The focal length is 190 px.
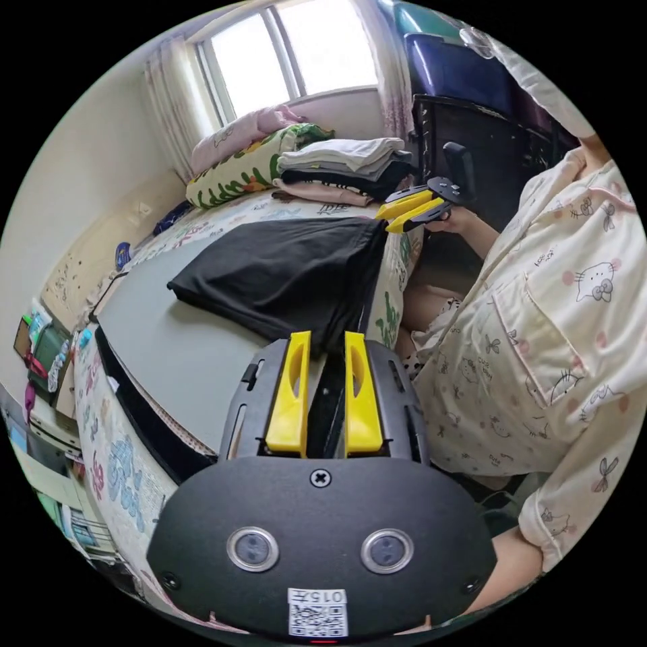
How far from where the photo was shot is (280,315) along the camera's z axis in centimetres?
29.3

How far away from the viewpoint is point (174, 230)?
4.025 feet

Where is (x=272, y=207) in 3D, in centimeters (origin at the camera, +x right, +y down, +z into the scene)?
(-23.5, -54.2, 71.6)

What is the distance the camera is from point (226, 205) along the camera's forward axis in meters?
1.10

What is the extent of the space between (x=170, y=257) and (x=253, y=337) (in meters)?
0.85

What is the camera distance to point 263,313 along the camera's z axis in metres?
0.30

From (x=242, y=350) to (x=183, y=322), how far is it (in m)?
0.21

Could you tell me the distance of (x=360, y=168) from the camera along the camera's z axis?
20.26 inches

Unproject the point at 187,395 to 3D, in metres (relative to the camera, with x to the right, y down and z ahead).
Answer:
(-0.226, 0.107, 0.251)

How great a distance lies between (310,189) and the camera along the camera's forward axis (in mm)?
636

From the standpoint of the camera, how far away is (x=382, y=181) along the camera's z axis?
534 mm

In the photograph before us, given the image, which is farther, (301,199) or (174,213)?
(174,213)

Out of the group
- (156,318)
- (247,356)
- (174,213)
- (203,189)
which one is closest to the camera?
(247,356)

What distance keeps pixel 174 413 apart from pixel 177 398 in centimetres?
2.6

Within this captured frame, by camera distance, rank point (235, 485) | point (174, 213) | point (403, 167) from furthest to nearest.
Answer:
1. point (174, 213)
2. point (403, 167)
3. point (235, 485)

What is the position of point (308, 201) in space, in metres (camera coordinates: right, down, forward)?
(-0.070, -0.520, 0.666)

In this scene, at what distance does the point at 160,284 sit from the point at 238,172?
3.278 ft

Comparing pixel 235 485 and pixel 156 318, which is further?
pixel 156 318

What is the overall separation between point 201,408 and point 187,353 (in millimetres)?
125

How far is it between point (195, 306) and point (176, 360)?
0.453 ft

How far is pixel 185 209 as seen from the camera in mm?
1681

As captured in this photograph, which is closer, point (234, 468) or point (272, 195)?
point (234, 468)

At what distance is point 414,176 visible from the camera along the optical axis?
0.60 m
